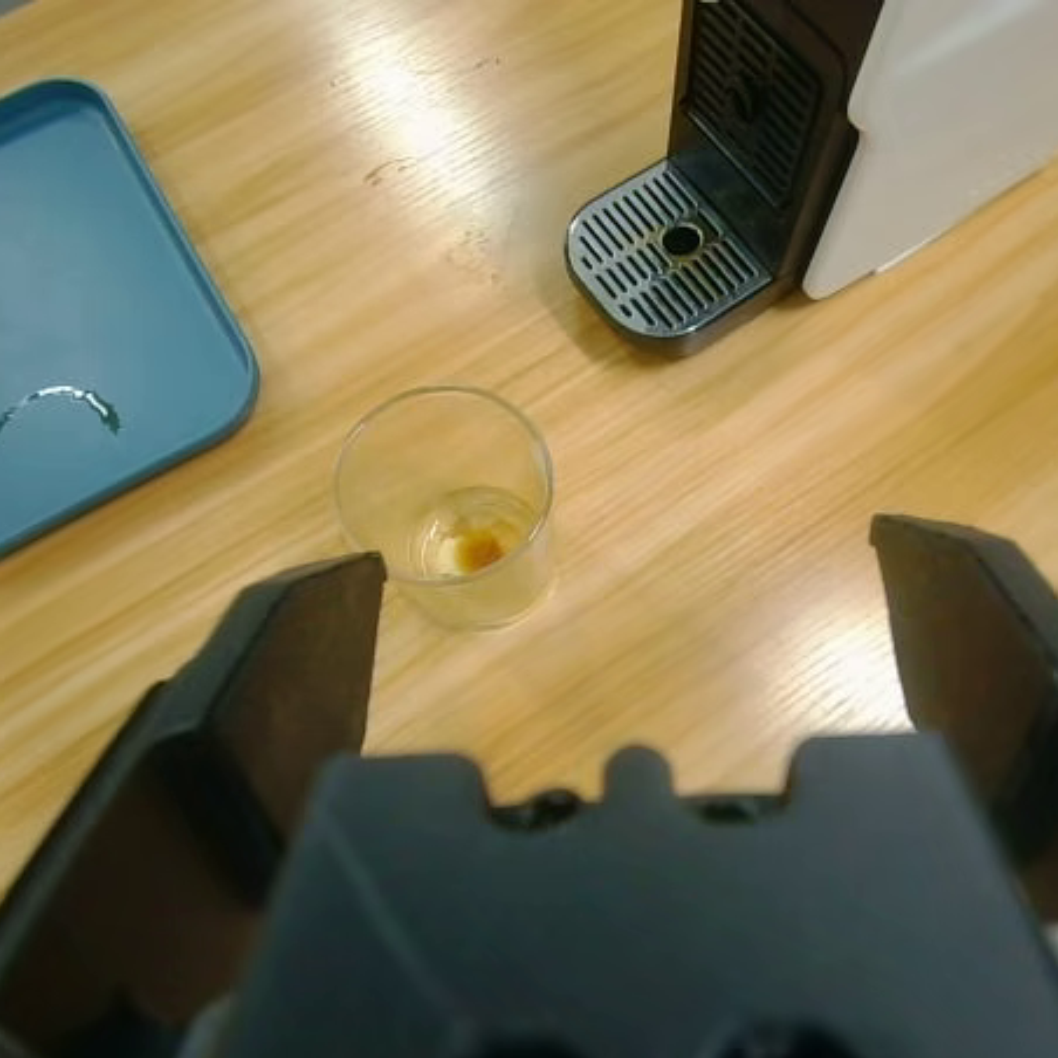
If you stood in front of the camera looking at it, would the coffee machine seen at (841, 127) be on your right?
No
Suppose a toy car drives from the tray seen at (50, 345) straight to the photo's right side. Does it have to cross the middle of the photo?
Yes
